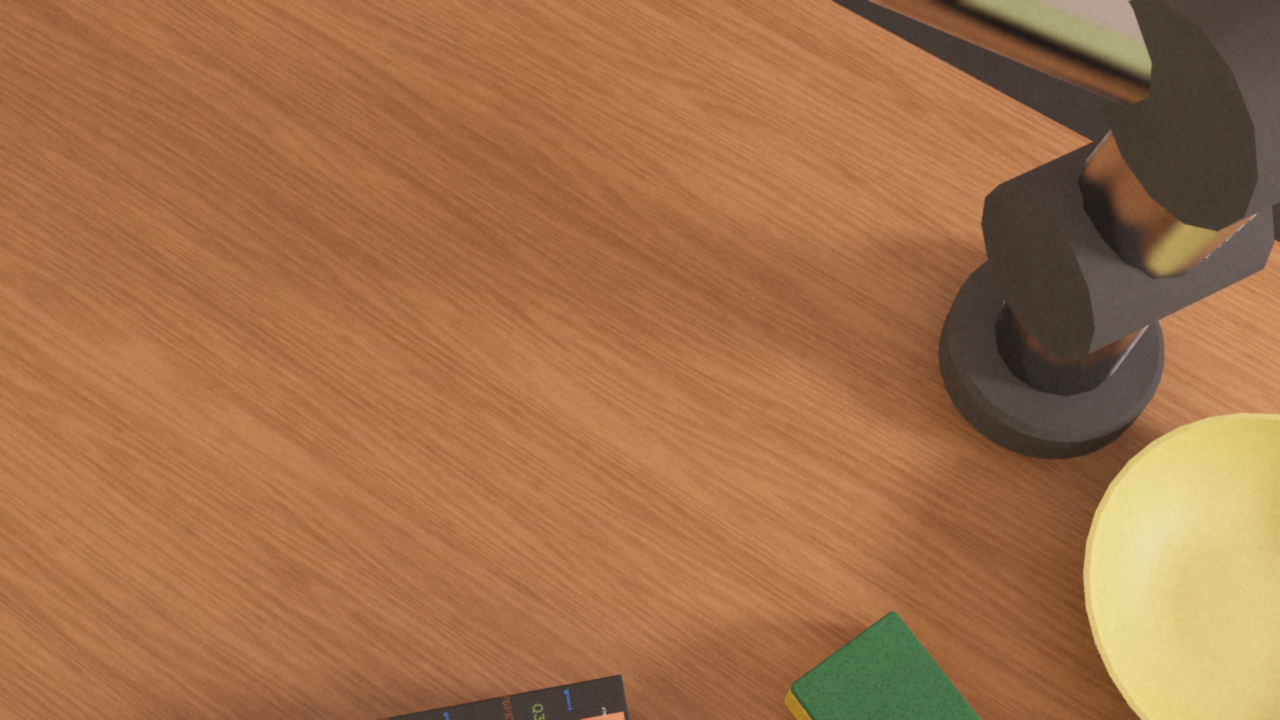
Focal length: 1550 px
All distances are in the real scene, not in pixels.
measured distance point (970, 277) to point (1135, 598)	18.6 cm.
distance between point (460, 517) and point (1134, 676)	34.8 cm.
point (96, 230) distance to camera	87.4 cm.
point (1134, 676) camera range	76.0 cm.
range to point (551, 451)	82.4 cm.
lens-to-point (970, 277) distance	83.0 cm.
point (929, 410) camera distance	83.4 cm.
